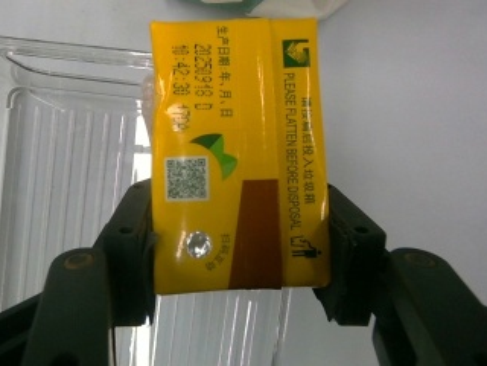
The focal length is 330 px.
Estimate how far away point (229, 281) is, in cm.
8.2
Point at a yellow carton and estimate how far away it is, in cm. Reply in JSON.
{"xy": [239, 183], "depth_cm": 8.1}
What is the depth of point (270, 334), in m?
0.194
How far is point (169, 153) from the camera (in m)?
0.081
